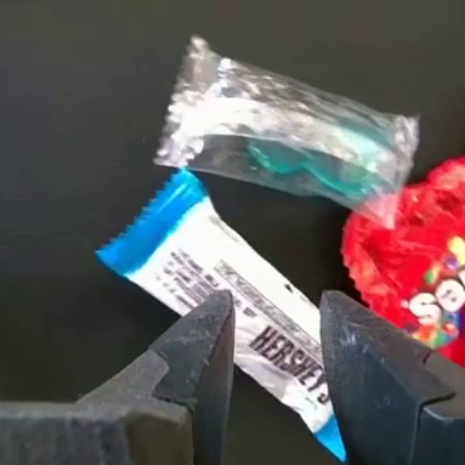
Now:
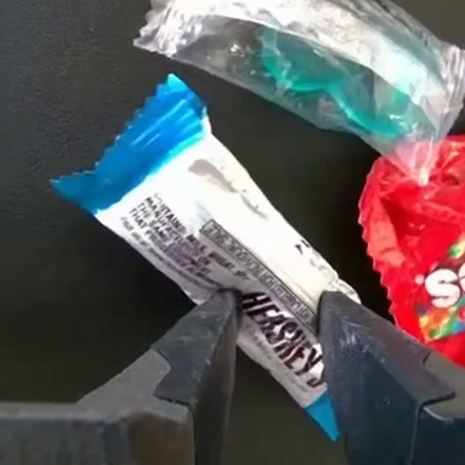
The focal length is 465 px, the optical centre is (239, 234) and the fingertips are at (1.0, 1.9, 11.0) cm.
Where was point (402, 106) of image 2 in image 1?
[361, 173]
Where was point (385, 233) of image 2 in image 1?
[368, 271]
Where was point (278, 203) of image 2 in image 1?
[277, 260]
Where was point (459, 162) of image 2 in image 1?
[420, 205]
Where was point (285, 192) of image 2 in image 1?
[283, 252]
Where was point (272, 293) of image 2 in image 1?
[275, 323]
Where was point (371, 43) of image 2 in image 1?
[328, 134]
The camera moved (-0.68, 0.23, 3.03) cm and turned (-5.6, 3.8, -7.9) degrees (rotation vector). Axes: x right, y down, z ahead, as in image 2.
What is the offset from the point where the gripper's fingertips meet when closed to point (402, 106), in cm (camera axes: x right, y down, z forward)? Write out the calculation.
Same point in image 1: (361, 173)
Lens distortion: small
With the camera's turn undone = (361, 173) rotated by (5.6, -3.8, 7.9) degrees = (341, 143)
Disparity in x = 341 − 402 = -61 px
Pixels from centre = 341 − 239 = 102 px
Depth = (focal length × move right − pixels from centre × move ahead) ÷ disparity = (465 × (-0.68) − 102 × 3.03) ÷ (-61) = (-316.2 − 309.06) ÷ (-61) = -625.26 ÷ (-61) = 10.3 cm
Right of the camera = (x − centre x) × depth ÷ focal length = (402 − 239) × 10.3 ÷ 465 = 3.6 cm
Down from the camera = (y − centre y) × depth ÷ focal length = (106 − 234) × 10.3 ÷ 465 = -2.8 cm
From the fingertips = (right, down, depth) − fingertips = (3.6, -2.8, 10.3) − (1.0, 1.9, 11.0) = (2.6, -4.7, -0.7) cm
Is that point where the fingertips would close? no
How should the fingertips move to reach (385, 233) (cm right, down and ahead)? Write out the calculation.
Same point in image 1: (368, 271)
Lens distortion: small
With the camera's turn undone = (368, 271) rotated by (5.6, -3.8, 7.9) degrees = (332, 240)
Disparity in x = 332 − 385 = -53 px
Pixels from centre = 332 − 239 = 93 px
Depth = (focal length × move right − pixels from centre × move ahead) ÷ disparity = (465 × (-0.68) − 93 × 3.03) ÷ (-53) = (-316.2 − 281.79) ÷ (-53) = -597.99 ÷ (-53) = 11.3 cm
Right of the camera = (x − centre x) × depth ÷ focal length = (385 − 239) × 11.3 ÷ 465 = 3.5 cm
Down from the camera = (y − centre y) × depth ÷ focal length = (233 − 234) × 11.3 ÷ 465 = 0.0 cm
From the fingertips = (right, down, depth) − fingertips = (3.5, 0.0, 11.3) − (1.0, 1.9, 11.0) = (2.5, -1.9, 0.3) cm
Is that point where the fingertips would close? maybe
